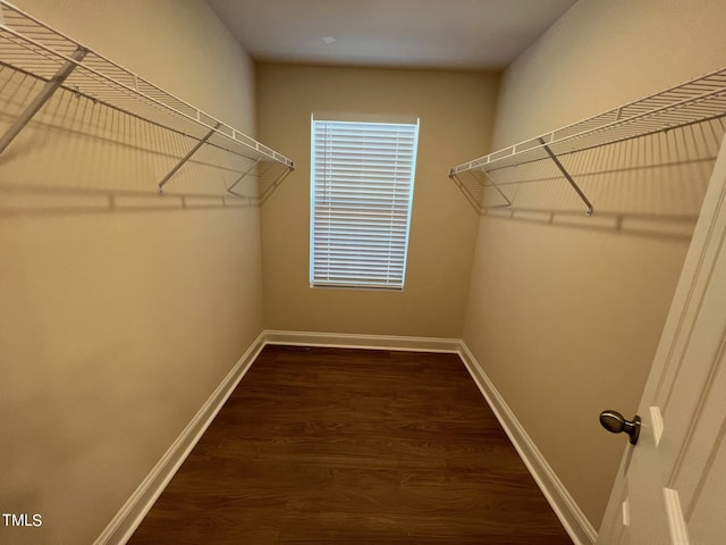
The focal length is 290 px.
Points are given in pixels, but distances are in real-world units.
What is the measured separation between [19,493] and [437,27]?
2.66m

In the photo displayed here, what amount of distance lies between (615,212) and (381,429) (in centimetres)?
167

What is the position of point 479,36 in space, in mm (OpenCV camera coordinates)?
(716, -1449, 1800)

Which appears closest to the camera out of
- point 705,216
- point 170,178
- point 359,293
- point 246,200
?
point 705,216

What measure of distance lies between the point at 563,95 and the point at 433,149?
1.05m

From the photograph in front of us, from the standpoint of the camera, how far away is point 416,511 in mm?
1385

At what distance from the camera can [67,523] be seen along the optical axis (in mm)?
979

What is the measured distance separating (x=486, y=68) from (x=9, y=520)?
326 centimetres

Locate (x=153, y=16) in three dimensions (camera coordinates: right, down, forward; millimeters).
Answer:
(-865, -1058, 1209)

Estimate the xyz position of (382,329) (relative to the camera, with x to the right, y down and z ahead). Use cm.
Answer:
(19, 56, 284)

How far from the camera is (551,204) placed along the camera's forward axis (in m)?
1.55

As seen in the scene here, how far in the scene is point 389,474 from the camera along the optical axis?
61.6 inches

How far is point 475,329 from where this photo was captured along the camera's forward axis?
2.51m

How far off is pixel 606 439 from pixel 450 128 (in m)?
2.24

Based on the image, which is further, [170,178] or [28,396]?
[170,178]

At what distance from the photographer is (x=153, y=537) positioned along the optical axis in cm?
123

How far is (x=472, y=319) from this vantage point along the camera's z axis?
2598 millimetres

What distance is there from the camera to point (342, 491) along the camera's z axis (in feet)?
4.80

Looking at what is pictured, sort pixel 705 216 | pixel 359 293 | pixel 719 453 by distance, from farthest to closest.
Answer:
pixel 359 293 → pixel 705 216 → pixel 719 453

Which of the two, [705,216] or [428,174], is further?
[428,174]

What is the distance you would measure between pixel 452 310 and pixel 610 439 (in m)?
1.68

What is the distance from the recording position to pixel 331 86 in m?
2.33

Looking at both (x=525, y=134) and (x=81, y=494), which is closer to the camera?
(x=81, y=494)
